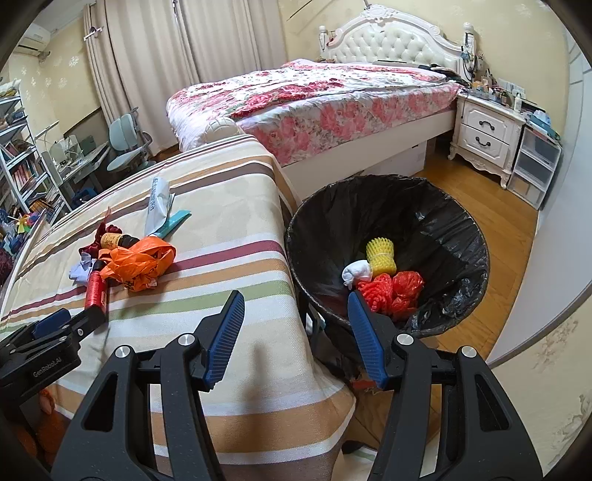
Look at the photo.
The black-lined trash bin seen at x=444, y=207 is farther from the camera than the surface at x=266, y=282 by 13.6 centimeters.
The surface at x=280, y=80 is farther from the camera than the surface at x=195, y=315 by 91.5 centimeters.
The surface at x=346, y=80 is farther from the camera than the surface at x=167, y=386 by 73.2 centimeters.
Of the surface at x=323, y=98 and the surface at x=148, y=152, the one sitting further away is the surface at x=148, y=152.
The distance from the surface at x=195, y=315 to the surface at x=167, y=386 is 9.9 centimeters.
